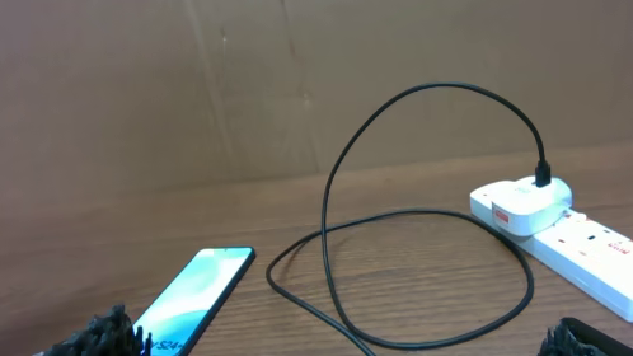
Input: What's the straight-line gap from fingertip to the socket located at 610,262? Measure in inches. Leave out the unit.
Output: 12.0
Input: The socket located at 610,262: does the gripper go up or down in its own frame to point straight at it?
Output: down
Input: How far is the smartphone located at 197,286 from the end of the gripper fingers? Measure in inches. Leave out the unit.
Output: 14.5
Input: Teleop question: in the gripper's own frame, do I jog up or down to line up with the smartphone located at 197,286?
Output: down
